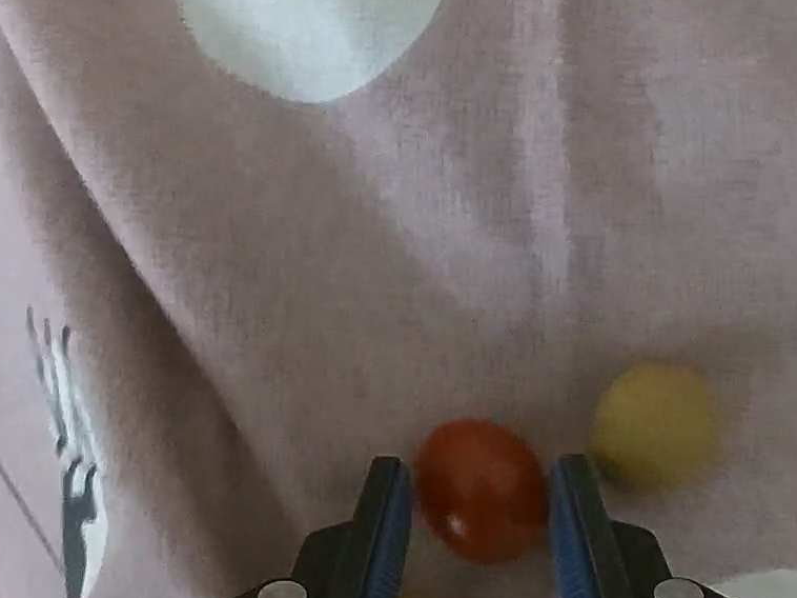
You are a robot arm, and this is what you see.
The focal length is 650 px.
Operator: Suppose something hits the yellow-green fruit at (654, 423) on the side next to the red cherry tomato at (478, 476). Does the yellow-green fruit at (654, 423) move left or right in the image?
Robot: right
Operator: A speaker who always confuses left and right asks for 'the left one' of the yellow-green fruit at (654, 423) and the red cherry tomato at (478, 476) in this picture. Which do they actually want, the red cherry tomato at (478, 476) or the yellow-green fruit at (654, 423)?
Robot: the yellow-green fruit
